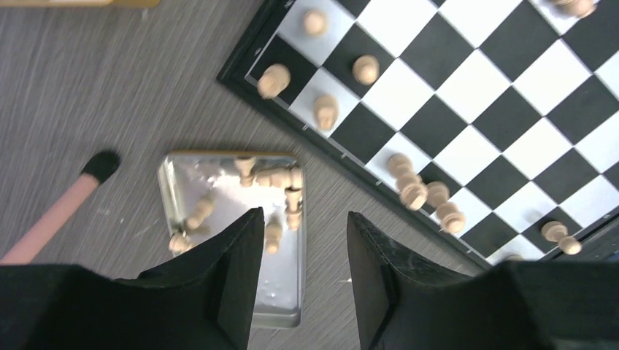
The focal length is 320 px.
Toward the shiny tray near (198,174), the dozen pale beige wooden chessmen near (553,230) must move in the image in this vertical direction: up.
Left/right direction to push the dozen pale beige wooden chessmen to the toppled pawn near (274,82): left.
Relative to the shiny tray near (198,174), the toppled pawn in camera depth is closer.
